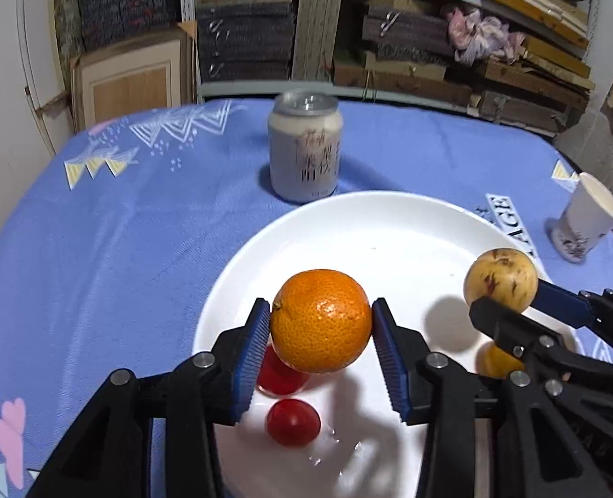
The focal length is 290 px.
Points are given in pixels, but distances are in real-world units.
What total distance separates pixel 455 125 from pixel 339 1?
0.847 meters

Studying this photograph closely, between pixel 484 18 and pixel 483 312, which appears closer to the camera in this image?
pixel 483 312

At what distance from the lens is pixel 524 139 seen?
0.382m

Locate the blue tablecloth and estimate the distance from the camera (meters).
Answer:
[90, 254], 0.212 meters

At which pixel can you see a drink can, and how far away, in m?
(304,153), 0.219 m

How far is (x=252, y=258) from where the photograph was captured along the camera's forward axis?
179mm

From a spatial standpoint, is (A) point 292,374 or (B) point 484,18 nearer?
(A) point 292,374

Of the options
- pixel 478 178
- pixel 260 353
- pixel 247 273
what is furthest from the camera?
pixel 478 178

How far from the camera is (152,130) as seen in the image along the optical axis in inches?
13.58

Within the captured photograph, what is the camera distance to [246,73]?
1006 millimetres

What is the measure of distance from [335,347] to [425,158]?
11.25 inches

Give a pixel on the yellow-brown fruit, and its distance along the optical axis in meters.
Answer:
(501, 279), 0.117 meters

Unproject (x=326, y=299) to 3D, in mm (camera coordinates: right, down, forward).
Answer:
(7, 19, 107)

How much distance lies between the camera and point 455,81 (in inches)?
38.41

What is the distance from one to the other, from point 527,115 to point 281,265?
4.629ft

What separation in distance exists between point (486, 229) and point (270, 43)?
1097 millimetres

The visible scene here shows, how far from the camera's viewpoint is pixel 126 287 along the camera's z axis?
7.69 inches

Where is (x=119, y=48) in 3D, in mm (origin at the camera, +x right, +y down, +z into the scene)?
(-784, -803, 774)

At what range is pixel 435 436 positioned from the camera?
5.0cm

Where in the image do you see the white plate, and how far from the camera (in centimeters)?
(371, 226), 21.9 centimeters

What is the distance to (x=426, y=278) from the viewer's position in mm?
203
